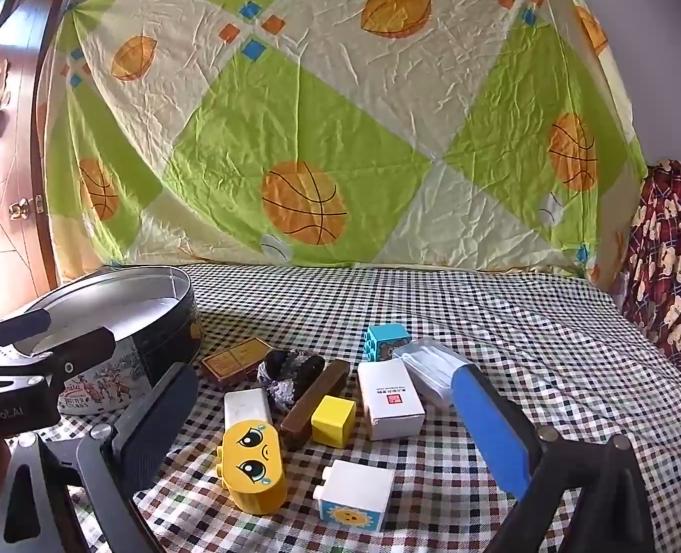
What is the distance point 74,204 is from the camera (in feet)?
1.863

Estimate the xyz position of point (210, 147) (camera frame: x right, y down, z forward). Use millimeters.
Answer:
(-244, -246, 509)

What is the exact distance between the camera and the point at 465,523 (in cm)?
13.4

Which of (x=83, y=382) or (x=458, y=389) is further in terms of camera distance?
(x=83, y=382)

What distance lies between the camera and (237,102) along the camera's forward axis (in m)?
0.476

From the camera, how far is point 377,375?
253mm

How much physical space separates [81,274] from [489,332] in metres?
0.966

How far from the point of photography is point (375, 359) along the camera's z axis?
30.5 cm

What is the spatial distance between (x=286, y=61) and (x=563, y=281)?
0.651m

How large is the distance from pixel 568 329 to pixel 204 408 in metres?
0.452

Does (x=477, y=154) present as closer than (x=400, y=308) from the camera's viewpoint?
No

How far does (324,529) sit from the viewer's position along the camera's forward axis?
139mm

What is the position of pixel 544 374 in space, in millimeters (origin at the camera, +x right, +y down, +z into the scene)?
(220, 103, 265)

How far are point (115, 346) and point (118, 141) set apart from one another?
591mm

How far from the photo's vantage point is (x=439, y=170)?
1.637ft

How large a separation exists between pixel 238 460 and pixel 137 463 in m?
0.117

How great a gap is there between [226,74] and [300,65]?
0.143 metres

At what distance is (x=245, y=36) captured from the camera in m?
0.428

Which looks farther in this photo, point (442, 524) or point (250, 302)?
point (250, 302)

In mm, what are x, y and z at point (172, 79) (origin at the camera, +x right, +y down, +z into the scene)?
(-332, -401, 458)

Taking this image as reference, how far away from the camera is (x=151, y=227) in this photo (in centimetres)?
58.8

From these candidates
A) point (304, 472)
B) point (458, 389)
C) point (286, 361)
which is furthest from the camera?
point (286, 361)

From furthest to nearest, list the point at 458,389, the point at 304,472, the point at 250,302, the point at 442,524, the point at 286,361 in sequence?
the point at 250,302, the point at 286,361, the point at 304,472, the point at 442,524, the point at 458,389
